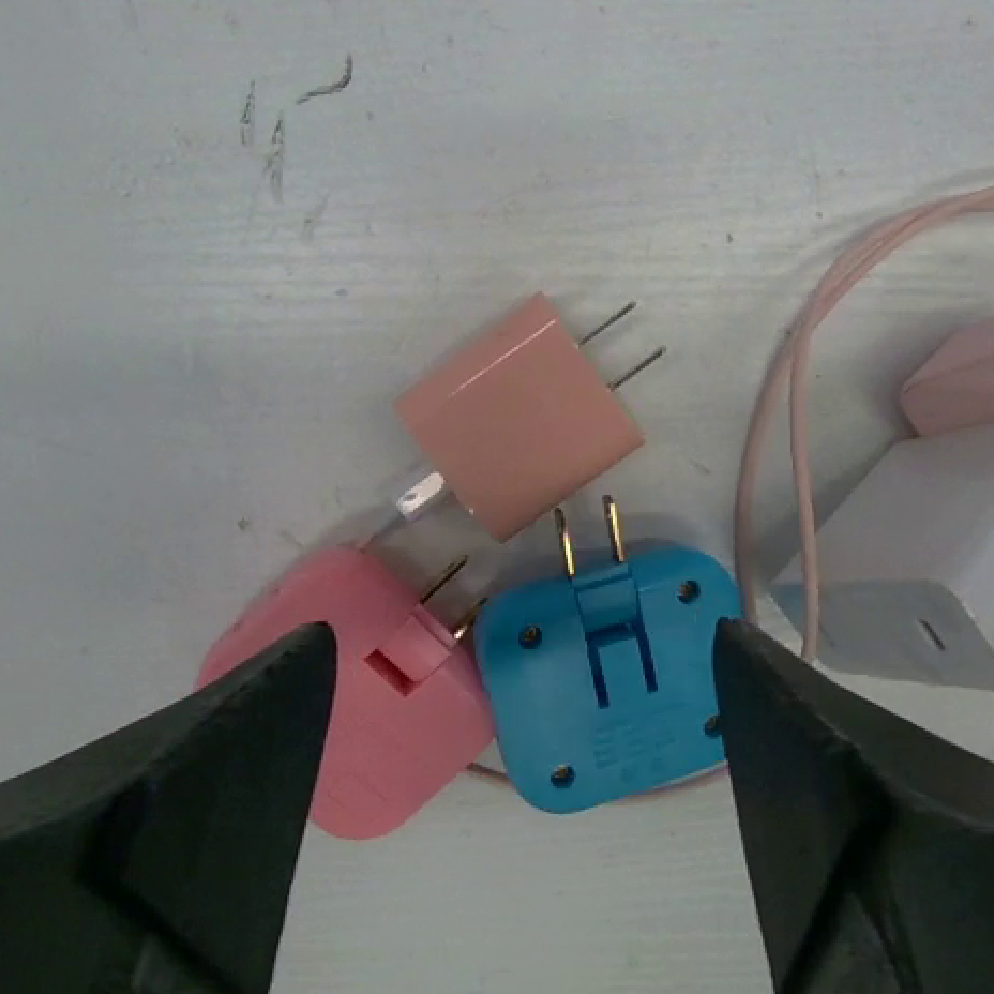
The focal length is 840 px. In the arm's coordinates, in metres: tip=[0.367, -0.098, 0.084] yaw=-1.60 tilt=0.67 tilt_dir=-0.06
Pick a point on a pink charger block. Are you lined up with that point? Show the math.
Pink charger block: pixel (410, 716)
Spot straight below the gripper: (531, 539)
Offset right in the picture ≈ -0.029 m
Offset up in the picture ≈ -0.040 m
Picture right, in the arm's axes = (cos(yaw), sin(yaw)) = (cos(-1.60), sin(-1.60)) = (-0.029, -1.000)
Picture up, in the arm's axes = (-sin(yaw), cos(yaw)) = (1.000, -0.029)
Move = offset right × picture right + offset up × picture up = -0.029 × (-0.029, -1.000) + (-0.040) × (1.000, -0.029) = (-0.039, 0.030) m
New position = tip + move = (0.367, -0.098) + (-0.039, 0.030) = (0.328, -0.068) m
Distance to move = √((-0.039)² + 0.030²) = 0.049 m
Lined up (within 0.02 m)? 0.049 ≥ 0.02, so no
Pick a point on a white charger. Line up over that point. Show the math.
White charger: pixel (971, 538)
Spot straight below the gripper: (531, 539)
Offset right in the picture ≈ 0.085 m
Offset up in the picture ≈ 0.014 m
Picture right, in the arm's axes = (cos(yaw), sin(yaw)) = (cos(-1.60), sin(-1.60)) = (-0.029, -1.000)
Picture up, in the arm's axes = (-sin(yaw), cos(yaw)) = (1.000, -0.029)
Move = offset right × picture right + offset up × picture up = 0.085 × (-0.029, -1.000) + 0.014 × (1.000, -0.029) = (0.012, -0.085) m
New position = tip + move = (0.367, -0.098) + (0.012, -0.085) = (0.379, -0.183) m
Distance to move = √(0.012² + (-0.085)²) = 0.086 m
Lined up before moving (within 0.02 m)? 0.086 ≥ 0.02, so no
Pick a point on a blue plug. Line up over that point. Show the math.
Blue plug: pixel (594, 656)
Spot straight below the gripper: (531, 539)
Offset right in the picture ≈ 0.017 m
Offset up in the picture ≈ -0.028 m
Picture right, in the arm's axes = (cos(yaw), sin(yaw)) = (cos(-1.60), sin(-1.60)) = (-0.029, -1.000)
Picture up, in the arm's axes = (-sin(yaw), cos(yaw)) = (1.000, -0.029)
Move = offset right × picture right + offset up × picture up = 0.017 × (-0.029, -1.000) + (-0.028) × (1.000, -0.029) = (-0.028, -0.016) m
New position = tip + move = (0.367, -0.098) + (-0.028, -0.016) = (0.339, -0.114) m
Distance to move = √((-0.028)² + (-0.016)²) = 0.032 m
Lined up before moving (within 0.02 m)? 0.032 ≥ 0.02, so no
